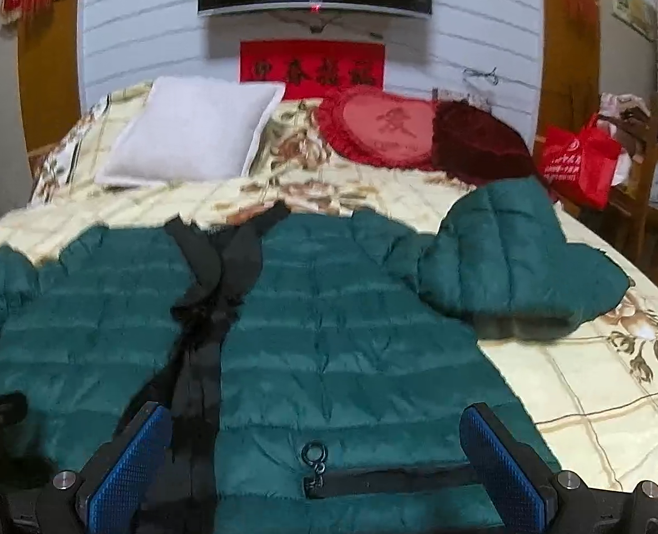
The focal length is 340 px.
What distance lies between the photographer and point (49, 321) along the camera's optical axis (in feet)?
0.777

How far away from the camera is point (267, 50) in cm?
99.2

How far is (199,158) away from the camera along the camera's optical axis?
745 millimetres

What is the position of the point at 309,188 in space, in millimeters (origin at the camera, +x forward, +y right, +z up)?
(672, -37, 158)

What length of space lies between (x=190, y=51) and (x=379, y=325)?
46.38 inches

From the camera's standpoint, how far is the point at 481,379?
21.7 cm

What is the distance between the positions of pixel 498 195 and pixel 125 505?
1.245 feet

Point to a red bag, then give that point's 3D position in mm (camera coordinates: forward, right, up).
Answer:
(580,159), at (920, 878, 406)

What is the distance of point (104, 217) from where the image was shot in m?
0.533

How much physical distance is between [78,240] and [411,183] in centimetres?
65.7

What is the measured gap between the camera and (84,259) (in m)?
0.337

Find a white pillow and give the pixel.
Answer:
[197,136]

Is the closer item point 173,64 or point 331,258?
point 331,258

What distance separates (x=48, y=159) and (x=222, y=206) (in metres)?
0.721

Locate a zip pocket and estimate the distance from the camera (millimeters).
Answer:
(391,478), 149 millimeters

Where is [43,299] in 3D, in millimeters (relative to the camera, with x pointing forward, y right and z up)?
(262, -294, -24)

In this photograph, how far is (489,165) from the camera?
101.1cm

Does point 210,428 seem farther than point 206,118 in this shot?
No

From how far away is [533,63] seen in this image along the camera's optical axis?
995 millimetres

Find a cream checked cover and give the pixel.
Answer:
[642, 414]

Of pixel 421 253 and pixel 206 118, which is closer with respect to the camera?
pixel 421 253
